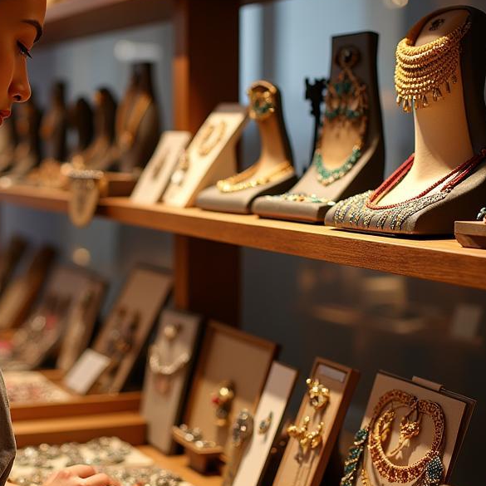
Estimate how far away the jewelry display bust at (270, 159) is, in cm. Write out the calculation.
Edge pixels: (272, 83), (211, 211)
Real size ≈ 26.3 cm
Apparent size = √((272 − 211)² + (211 − 83)²) = 142 px
Focal length ≈ 1010 px
Depth = focal length × real size / apparent size = 1010 × 26.3 / 142 = 187.1 cm
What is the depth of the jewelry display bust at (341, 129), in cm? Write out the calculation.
Edge pixels: (378, 34), (289, 221)
Real size ≈ 34.2 cm
Apparent size = √((378 − 289)² + (221 − 34)²) = 207 px
Depth = focal length × real size / apparent size = 1010 × 34.2 / 207 = 166.9 cm
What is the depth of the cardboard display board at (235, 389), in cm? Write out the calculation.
Edge pixels: (244, 332), (201, 450)
Real size ≈ 25.1 cm
Apparent size = √((244 − 201)² + (450 − 332)²) = 126 px
Depth = focal length × real size / apparent size = 1010 × 25.1 / 126 = 201.2 cm
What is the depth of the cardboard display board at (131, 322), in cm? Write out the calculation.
Edge pixels: (158, 269), (94, 393)
Real size ≈ 34.7 cm
Apparent size = √((158 − 94)² + (393 − 269)²) = 140 px
Depth = focal length × real size / apparent size = 1010 × 34.7 / 140 = 250.3 cm
